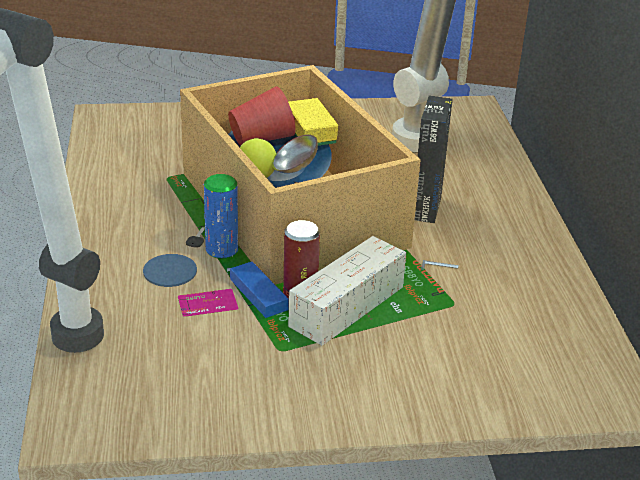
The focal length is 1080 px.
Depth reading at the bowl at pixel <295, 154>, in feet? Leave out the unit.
5.9
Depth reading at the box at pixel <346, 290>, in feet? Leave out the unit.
5.2
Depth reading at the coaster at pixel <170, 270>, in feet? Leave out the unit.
5.6
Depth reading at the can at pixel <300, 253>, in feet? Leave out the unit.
5.2
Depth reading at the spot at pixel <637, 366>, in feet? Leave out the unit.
5.1
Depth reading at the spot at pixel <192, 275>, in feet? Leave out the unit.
5.6
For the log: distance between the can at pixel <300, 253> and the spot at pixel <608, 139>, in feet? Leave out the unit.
1.9
